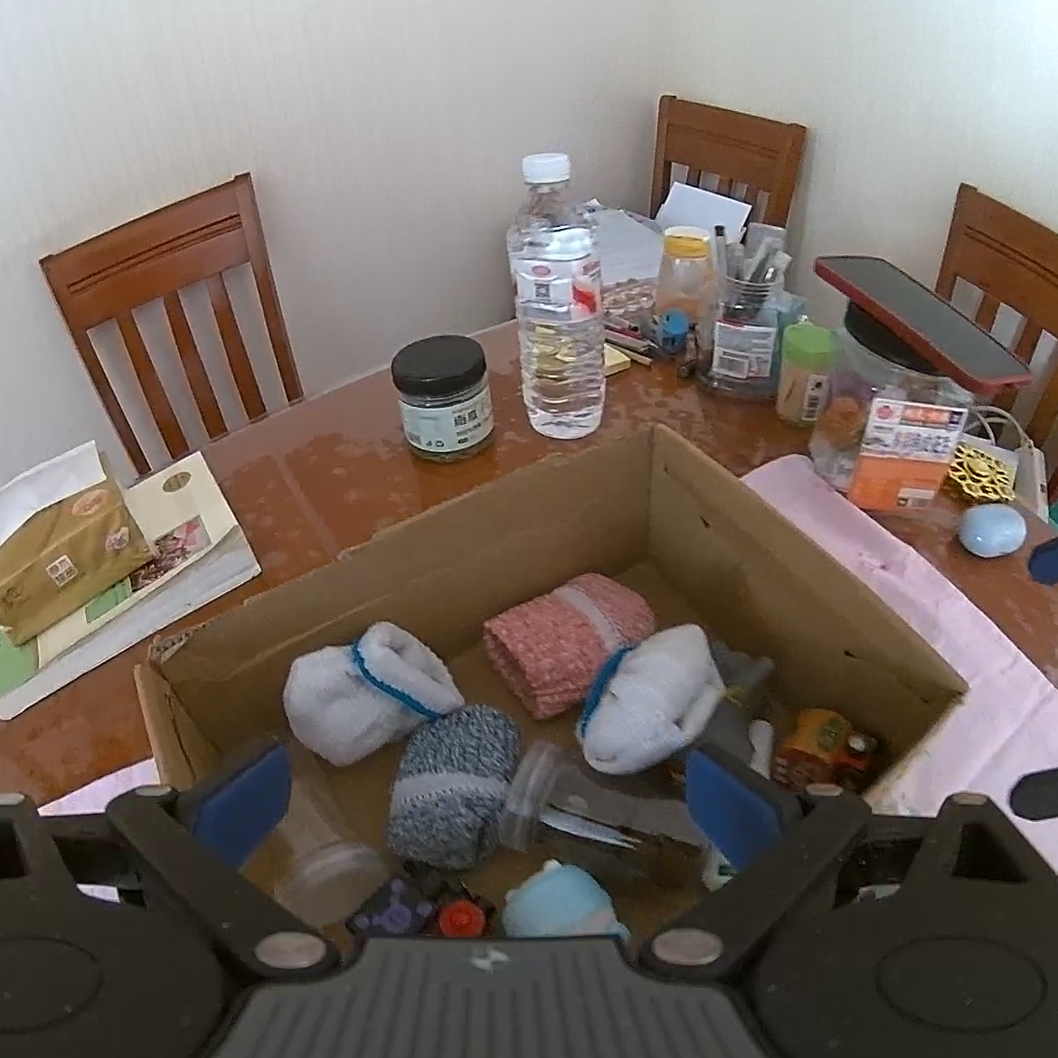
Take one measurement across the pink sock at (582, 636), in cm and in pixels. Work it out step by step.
Actual size ≈ 8.9 cm
Edge pixels: (503, 678), (647, 602)
Apparent size = √((647 - 503)² + (678 - 602)²) = 163 px
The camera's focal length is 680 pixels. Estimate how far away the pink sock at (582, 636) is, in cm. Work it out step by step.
Depth = focal length · actual size / apparent size = 680 · 8.9 / 163 = 37.1 cm
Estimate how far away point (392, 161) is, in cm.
105.9
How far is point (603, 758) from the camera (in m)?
0.275
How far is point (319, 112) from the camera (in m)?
0.934
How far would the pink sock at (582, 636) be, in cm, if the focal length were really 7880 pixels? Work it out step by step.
Depth = focal length · actual size / apparent size = 7880 · 8.9 / 163 = 430.3 cm
